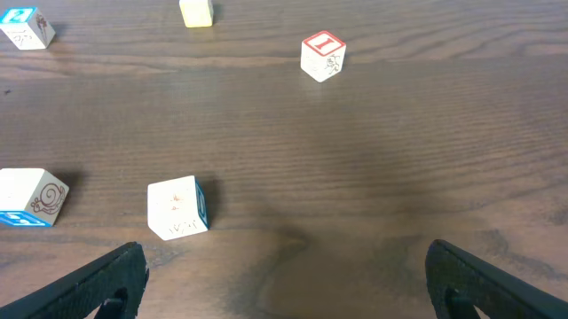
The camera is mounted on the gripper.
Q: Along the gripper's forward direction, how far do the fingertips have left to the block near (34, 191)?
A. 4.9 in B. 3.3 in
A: B.
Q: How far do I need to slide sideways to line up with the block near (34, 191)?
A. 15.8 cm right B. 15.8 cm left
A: B.
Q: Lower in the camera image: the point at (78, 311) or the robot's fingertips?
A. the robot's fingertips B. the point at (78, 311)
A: B.
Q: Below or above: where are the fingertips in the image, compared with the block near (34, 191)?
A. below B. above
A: A.
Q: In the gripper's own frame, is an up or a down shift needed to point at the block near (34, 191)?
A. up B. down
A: B.
